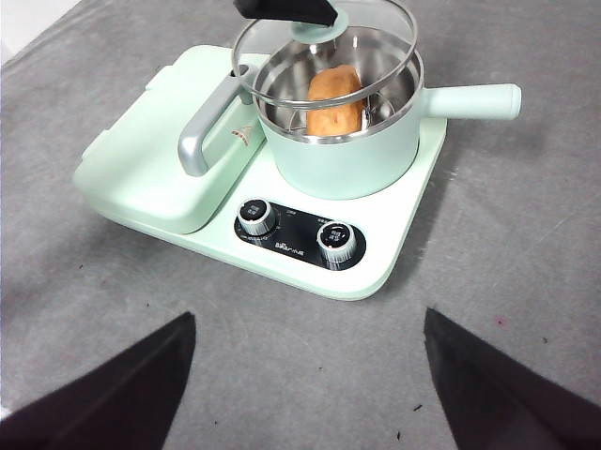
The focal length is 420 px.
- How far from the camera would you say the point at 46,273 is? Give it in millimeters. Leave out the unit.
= 500
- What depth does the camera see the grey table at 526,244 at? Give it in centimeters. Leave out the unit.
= 41.3
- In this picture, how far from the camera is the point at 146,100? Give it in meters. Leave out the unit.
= 0.509
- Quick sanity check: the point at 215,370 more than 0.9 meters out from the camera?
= nope
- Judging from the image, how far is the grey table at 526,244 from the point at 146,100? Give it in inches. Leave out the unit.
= 17.7
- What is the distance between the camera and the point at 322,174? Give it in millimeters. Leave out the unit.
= 387
